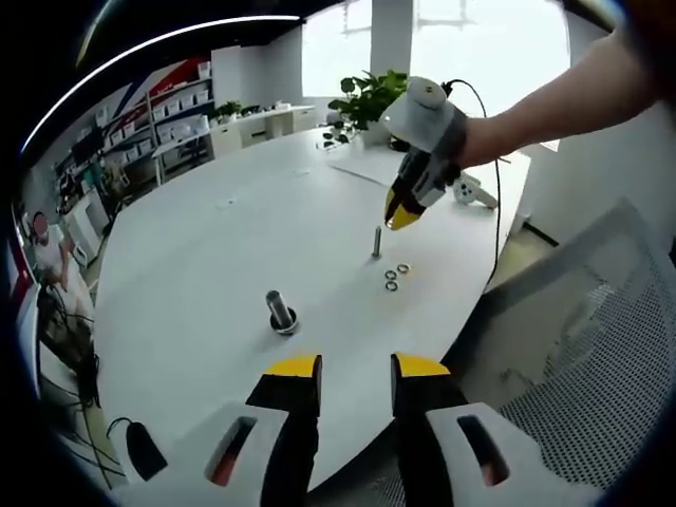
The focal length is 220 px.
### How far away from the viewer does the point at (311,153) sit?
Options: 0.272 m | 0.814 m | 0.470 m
0.814 m

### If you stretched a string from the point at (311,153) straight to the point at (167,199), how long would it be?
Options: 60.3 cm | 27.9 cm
60.3 cm

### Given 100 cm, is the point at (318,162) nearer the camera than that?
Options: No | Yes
Yes

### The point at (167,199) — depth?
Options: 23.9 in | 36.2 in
23.9 in

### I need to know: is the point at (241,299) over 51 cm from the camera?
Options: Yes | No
No

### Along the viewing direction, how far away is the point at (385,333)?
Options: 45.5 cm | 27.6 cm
27.6 cm

